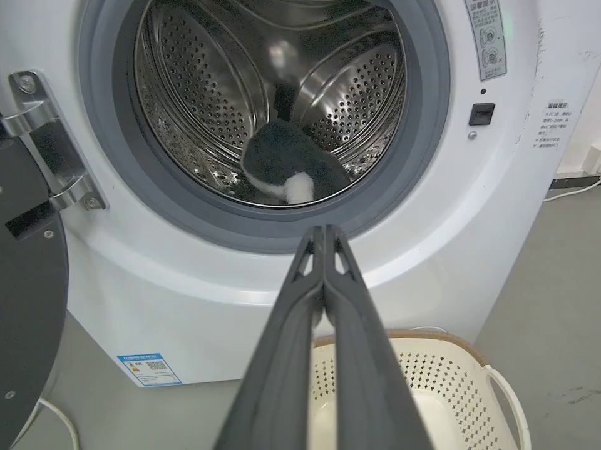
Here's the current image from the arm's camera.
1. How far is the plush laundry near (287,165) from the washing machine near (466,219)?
32.0 cm
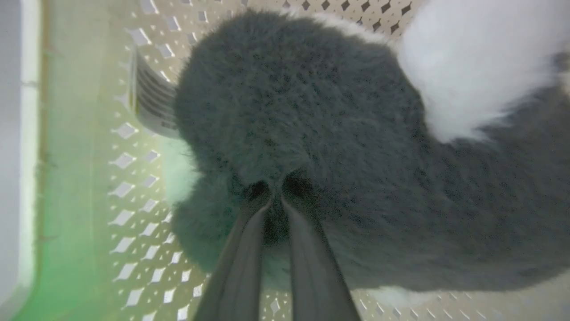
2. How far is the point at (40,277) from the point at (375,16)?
21.1 cm
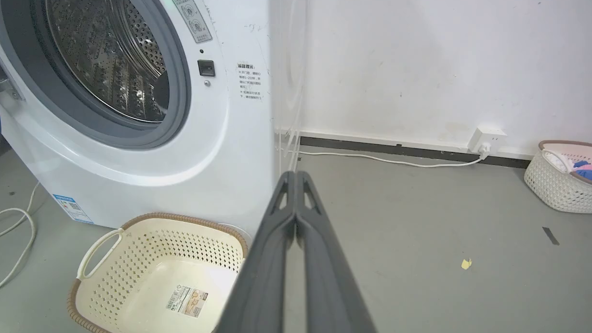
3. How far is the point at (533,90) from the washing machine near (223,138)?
99.3 cm
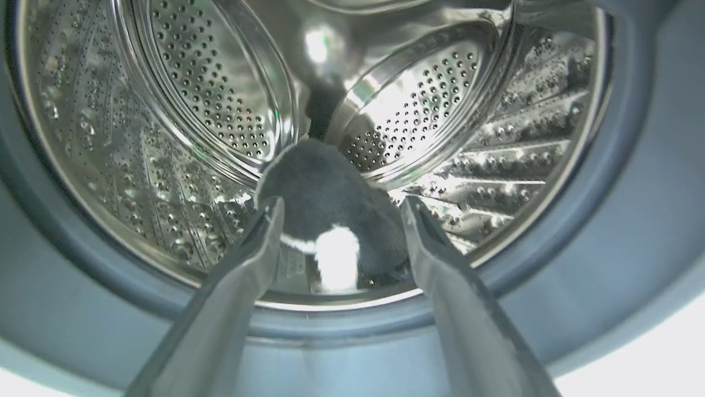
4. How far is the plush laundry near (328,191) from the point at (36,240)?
24.6 cm
